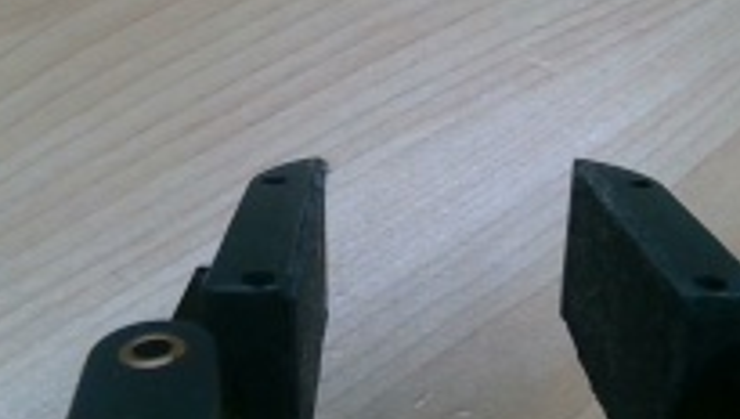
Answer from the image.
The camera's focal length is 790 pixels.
The surface at (225, 344) or the surface at (106, 218), farther from camera?
Answer: The surface at (106, 218)
Compare the depth of the surface at (164, 113) and the surface at (398, 366); which is closer to the camera?
Answer: The surface at (398, 366)
Report the depth value at the surface at (236, 200). (Unit: cm)
Answer: Approximately 16.2 centimetres
How much distance lies between the surface at (236, 200) and the surface at (164, 113), point to point (cm)?
Answer: Approximately 2.9 centimetres
does the surface at (23, 186) sit further than 7 centimetres away from the lens
Answer: Yes
Distance between the surface at (225, 344) and the surface at (23, 186) please
(Unit: cm)
Answer: Approximately 10.6 centimetres
What distance is there between the surface at (398, 366) and the surface at (45, 222) (cm)?
Answer: Approximately 7.7 centimetres
Depth estimate for the surface at (45, 222), please. (Unit: cm)
Answer: Approximately 15.8 centimetres
